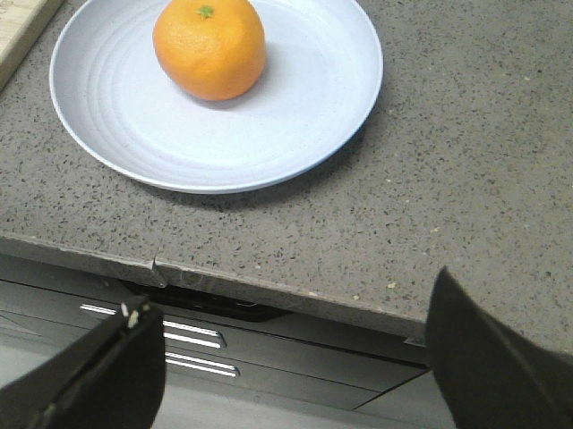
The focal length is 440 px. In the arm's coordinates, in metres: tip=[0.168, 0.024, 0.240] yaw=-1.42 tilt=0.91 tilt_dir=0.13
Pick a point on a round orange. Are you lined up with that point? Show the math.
Round orange: at (208, 40)
Going straight down, the gripper lands at: (292, 399)
Gap right in the image ~ -0.047 m
Gap up in the image ~ 0.197 m
Image right, in the arm's axes = (cos(yaw), sin(yaw)) = (cos(-1.42), sin(-1.42)) = (0.150, -0.989)
Image up, in the arm's axes = (-sin(yaw), cos(yaw)) = (0.989, 0.150)
Move = gap right * image right + gap up * image up = -0.047 * (0.150, -0.989) + 0.197 * (0.989, 0.150) = (0.188, 0.076) m
New position = tip + move = (0.168, 0.024) + (0.188, 0.076) = (0.356, 0.100) m
Length of the move = sqrt(0.188**2 + 0.076**2) = 0.203 m
Lined up (within 0.02 m)? 0.203 >= 0.02, so no
